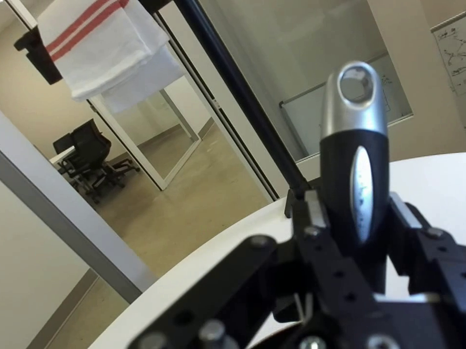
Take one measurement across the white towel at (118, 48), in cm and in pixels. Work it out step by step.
Physical span ≈ 16.7 cm
Opposite edges: (48, 51), (164, 47)
Apparent span = sqrt((164 - 48)^2 + (51 - 47)^2) = 116 px
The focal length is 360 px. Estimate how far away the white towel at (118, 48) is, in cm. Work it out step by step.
Depth = focal length * physical span / apparent span = 360 * 16.7 / 116 = 51.8 cm
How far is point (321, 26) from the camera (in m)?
1.581
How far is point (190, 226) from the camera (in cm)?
262.4
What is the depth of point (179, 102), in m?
4.100
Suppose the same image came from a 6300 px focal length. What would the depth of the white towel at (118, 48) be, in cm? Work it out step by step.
Depth = focal length * physical span / apparent span = 6300 * 16.7 / 116 = 907.0 cm
